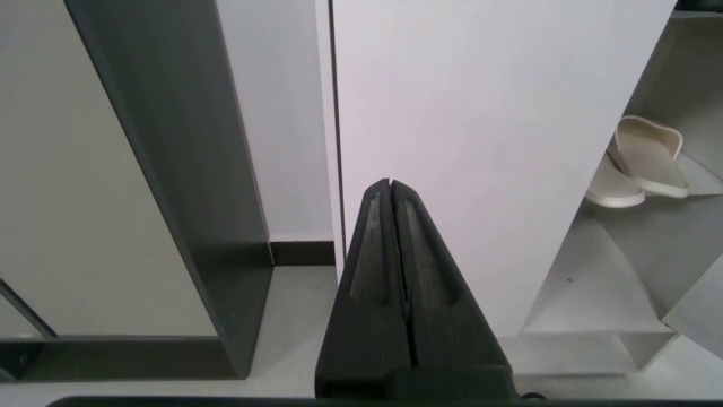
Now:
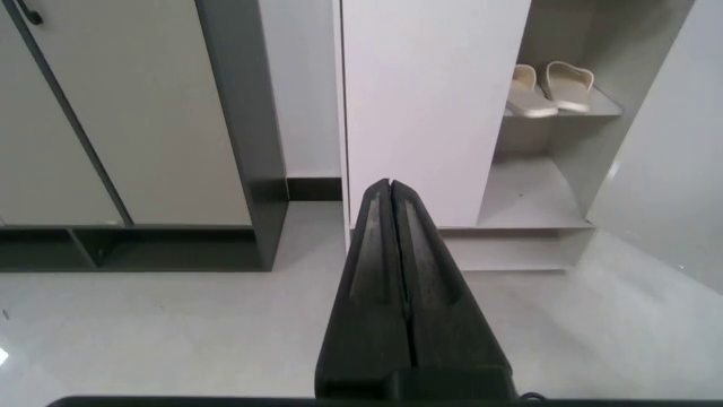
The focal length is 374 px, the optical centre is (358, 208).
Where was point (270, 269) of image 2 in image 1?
[247, 373]
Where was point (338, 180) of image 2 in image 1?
[331, 243]
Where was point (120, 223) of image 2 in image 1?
[37, 335]
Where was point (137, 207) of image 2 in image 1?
[58, 317]
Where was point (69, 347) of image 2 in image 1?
out of view
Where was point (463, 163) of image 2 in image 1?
[509, 270]
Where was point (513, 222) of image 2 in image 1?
[565, 324]
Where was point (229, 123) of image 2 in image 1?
[170, 227]
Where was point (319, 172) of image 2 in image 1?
[311, 235]
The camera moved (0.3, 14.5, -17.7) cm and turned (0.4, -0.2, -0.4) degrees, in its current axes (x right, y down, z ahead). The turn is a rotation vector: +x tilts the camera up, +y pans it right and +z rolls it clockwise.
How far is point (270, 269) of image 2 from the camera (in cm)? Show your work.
Match in image 1: (247, 373)
Lens distortion: small
With the camera's turn undone = (247, 373) rotated by (-0.4, 0.2, 0.4) degrees = (247, 375)
Disparity in y = 375 - 269 = 106 px
Pixels from centre = 375 - 208 = 167 px
Depth = (focal length · move down - pixels from centre · move ahead) / disparity = (374 · 14.5 - 167 · (-17.7)) / 106 = (5423 - (-2955.9)) / 106 = 8378.9 / 106 = 79.0 cm
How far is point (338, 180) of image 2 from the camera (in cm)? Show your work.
Match in image 1: (331, 243)
Lens distortion: small
With the camera's turn undone = (331, 243) rotated by (-0.4, 0.2, 0.4) degrees = (332, 245)
Disparity in y = 245 - 180 = 65 px
Pixels from centre = 245 - 208 = 37 px
Depth = (focal length · move down - pixels from centre · move ahead) / disparity = (374 · 14.5 - 37 · (-17.7)) / 65 = (5423 - (-654.9)) / 65 = 6077.9 / 65 = 93.5 cm
